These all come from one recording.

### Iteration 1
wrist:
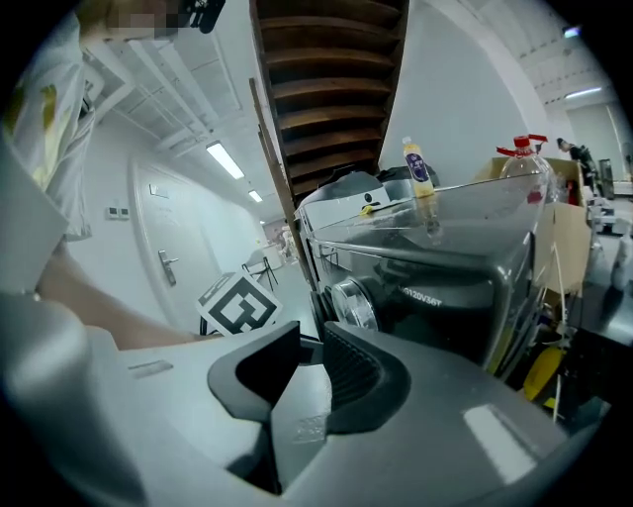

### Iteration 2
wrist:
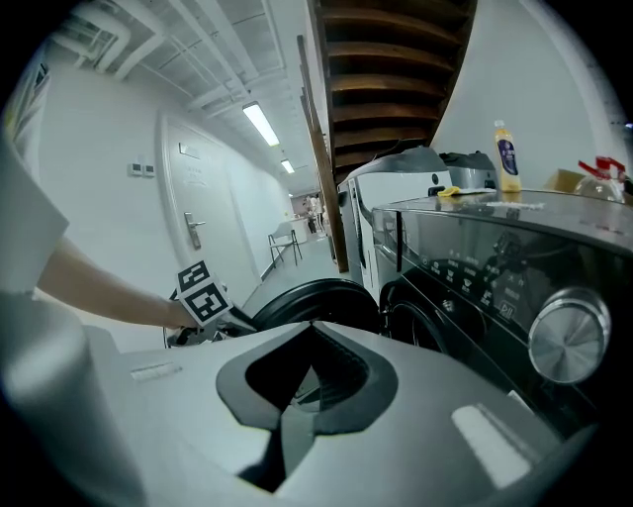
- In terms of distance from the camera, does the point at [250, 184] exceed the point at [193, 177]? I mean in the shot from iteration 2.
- yes
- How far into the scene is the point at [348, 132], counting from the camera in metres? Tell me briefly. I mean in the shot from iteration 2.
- 1.16 metres, roughly.
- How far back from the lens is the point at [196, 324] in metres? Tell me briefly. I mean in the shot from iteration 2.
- Maybe 0.18 metres.
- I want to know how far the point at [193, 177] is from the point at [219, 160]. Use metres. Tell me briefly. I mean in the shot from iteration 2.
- That's roughly 0.63 metres.
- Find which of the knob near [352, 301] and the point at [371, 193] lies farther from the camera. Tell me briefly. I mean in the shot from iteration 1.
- The point at [371, 193], I'd say.
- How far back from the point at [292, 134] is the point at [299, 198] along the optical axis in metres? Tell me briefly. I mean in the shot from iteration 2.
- 1.42 metres more distance.
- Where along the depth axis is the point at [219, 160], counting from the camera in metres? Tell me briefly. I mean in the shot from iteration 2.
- 1.58 metres or so.
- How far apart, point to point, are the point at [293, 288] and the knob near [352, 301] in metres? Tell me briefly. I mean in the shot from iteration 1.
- The distance is about 2.23 metres.
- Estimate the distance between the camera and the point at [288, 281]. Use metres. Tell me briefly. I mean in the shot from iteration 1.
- Roughly 2.60 metres from the viewpoint.
